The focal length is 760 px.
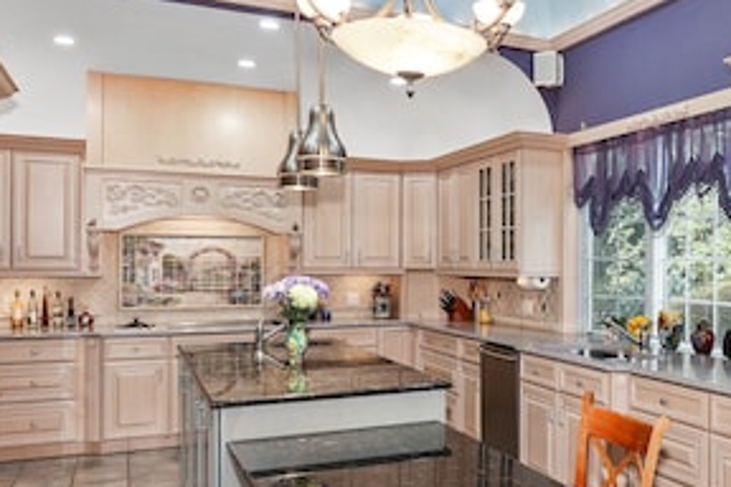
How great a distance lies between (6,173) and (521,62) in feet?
13.4

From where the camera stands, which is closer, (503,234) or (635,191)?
(635,191)

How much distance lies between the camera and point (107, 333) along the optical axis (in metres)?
6.58

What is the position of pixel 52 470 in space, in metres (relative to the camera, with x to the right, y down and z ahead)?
(-2.14, 1.62, 6.07)

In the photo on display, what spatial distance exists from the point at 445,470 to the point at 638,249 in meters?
3.08

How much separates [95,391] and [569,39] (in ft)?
14.9

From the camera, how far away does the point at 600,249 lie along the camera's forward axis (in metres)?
5.38

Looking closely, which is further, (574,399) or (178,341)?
(178,341)

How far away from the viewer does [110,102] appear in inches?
276

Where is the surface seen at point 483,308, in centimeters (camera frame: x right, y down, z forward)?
(107, 58, 676)

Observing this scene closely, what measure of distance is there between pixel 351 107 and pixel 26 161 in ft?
8.86

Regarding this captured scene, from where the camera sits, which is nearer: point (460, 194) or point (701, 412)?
point (701, 412)

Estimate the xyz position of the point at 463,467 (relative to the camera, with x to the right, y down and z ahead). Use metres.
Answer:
(0.32, 0.71, 2.39)

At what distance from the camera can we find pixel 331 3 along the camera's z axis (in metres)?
2.85

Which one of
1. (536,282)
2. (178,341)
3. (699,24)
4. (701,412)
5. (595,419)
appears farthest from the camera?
(178,341)

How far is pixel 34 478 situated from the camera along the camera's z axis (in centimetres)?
587

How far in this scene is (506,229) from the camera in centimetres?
586

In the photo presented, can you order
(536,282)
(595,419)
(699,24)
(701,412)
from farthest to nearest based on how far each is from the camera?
(536,282) > (699,24) > (701,412) > (595,419)

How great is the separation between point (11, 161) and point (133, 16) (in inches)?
72.1

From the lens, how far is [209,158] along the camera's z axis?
23.5ft

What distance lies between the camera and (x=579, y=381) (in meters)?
4.21

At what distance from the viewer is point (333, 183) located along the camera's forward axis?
7.51 meters

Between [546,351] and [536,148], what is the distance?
167 centimetres
